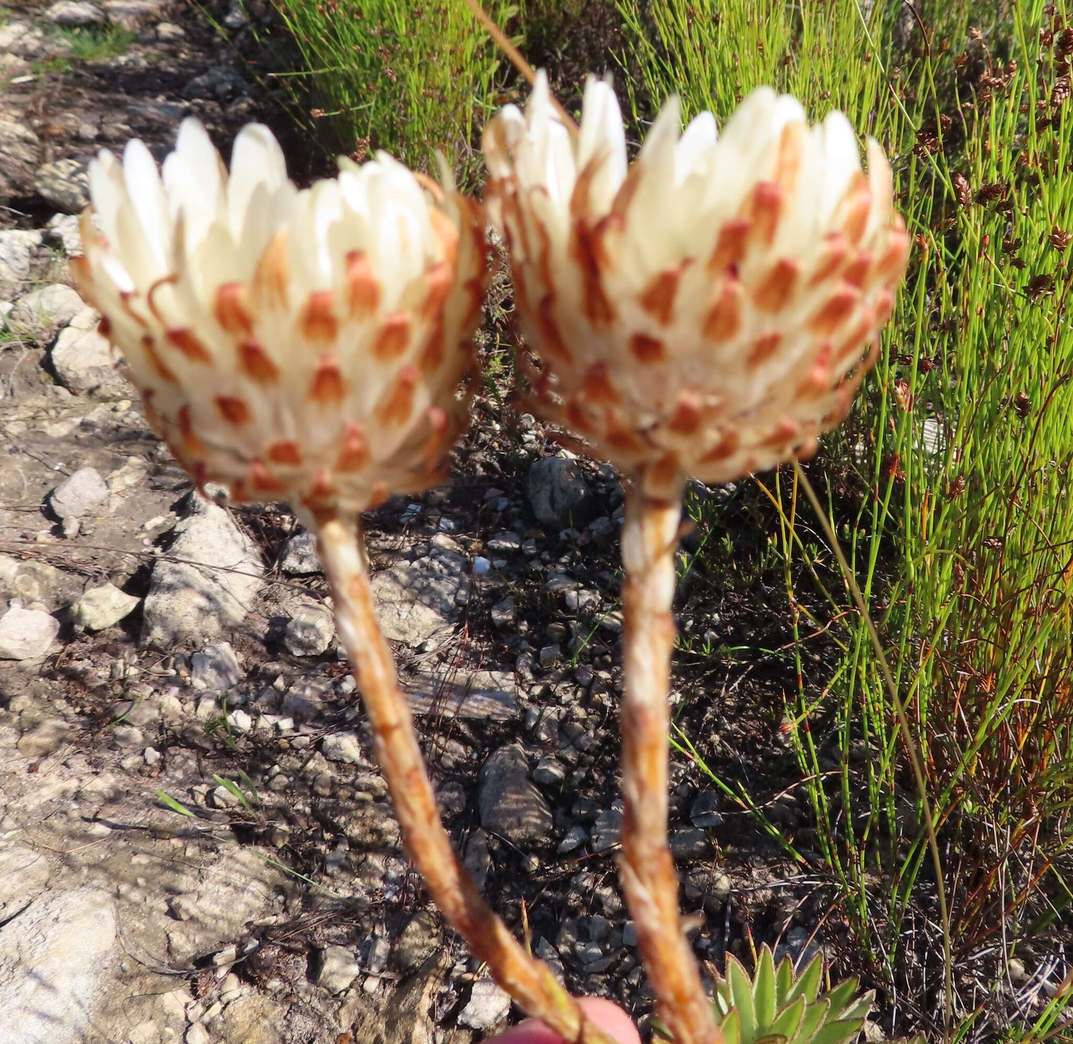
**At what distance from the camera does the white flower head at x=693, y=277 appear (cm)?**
11.5 cm

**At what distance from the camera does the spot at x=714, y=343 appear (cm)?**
11.6 cm

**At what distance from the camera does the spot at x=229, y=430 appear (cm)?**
12.2 cm

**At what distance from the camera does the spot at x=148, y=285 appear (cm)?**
12.2 cm

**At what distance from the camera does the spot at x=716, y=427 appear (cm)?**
12.2 cm

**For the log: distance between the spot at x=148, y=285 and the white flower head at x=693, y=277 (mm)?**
53 mm

